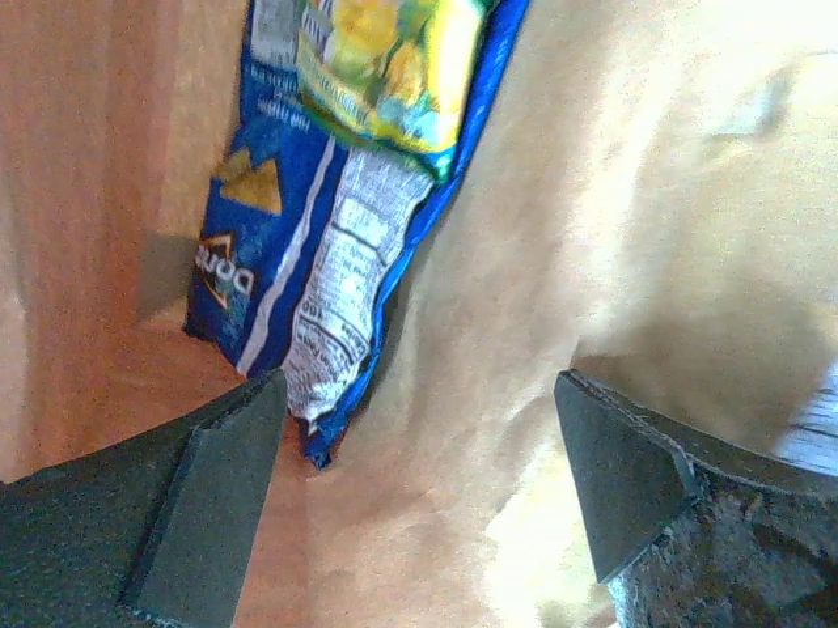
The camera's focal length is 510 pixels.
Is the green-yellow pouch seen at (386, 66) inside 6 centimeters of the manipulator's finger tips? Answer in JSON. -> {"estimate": false}
